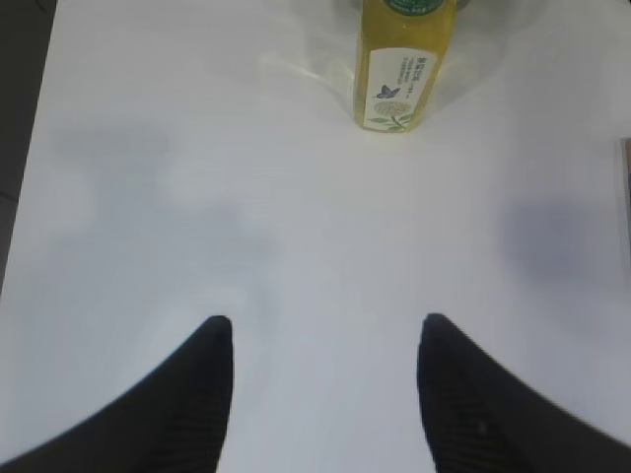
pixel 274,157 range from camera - 0.431 m
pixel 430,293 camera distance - 0.396 m
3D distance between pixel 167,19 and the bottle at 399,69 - 0.260 m
